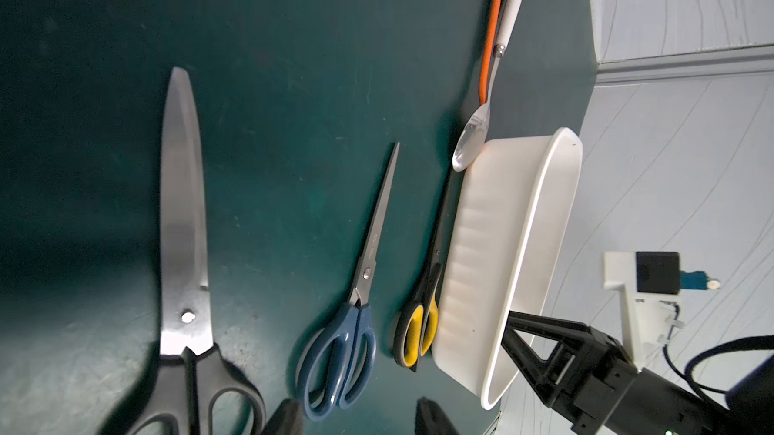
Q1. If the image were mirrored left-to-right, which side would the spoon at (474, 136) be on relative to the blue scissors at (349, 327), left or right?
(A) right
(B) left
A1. B

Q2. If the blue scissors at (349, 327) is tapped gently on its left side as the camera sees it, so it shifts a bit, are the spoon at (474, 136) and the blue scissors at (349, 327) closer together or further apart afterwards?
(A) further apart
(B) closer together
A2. B

